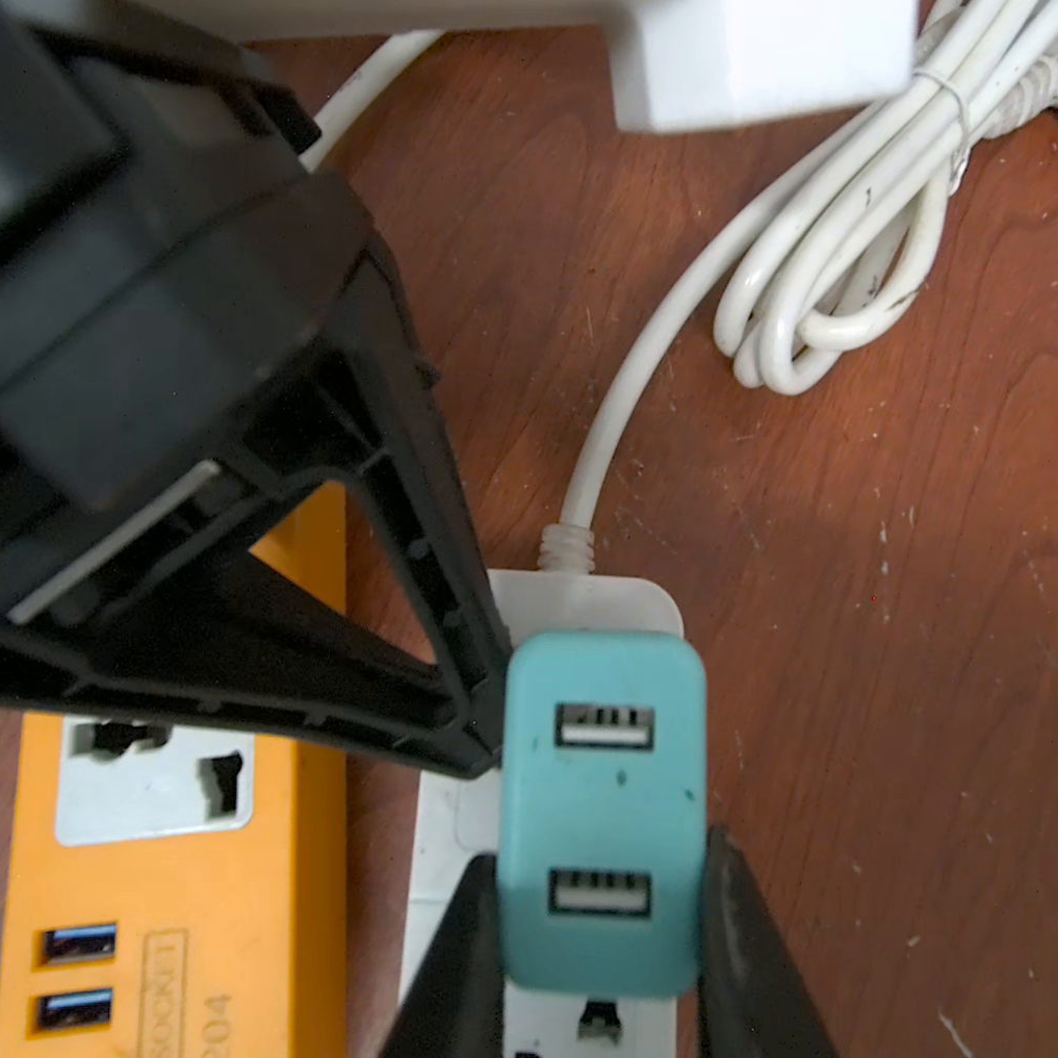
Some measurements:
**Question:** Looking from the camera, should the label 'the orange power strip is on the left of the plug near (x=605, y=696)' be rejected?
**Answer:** no

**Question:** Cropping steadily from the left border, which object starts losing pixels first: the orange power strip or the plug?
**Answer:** the orange power strip

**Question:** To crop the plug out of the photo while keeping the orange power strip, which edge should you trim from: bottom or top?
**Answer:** top

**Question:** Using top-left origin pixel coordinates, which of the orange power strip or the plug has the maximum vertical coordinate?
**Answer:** the orange power strip

